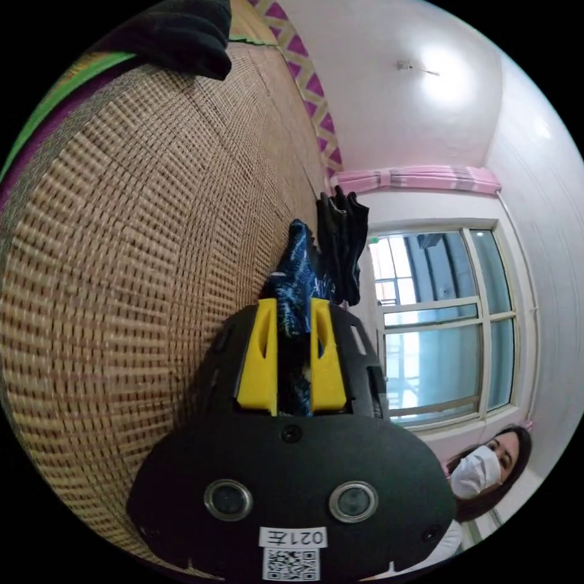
Seen from the camera, which is farther off, the spot at (353,180) or the spot at (334,205)? Answer: the spot at (353,180)
Of the spot at (335,282) and the spot at (173,399), which sits deeper in the scene? Answer: the spot at (335,282)
Which of the spot at (359,236) or the spot at (139,280) is the shorter distance from the camera? Answer: the spot at (139,280)
what depth is the spot at (216,203) at Answer: ~143 millimetres
Next, the distance between the spot at (139,280) and the spot at (173,399). Answer: ~74 millimetres
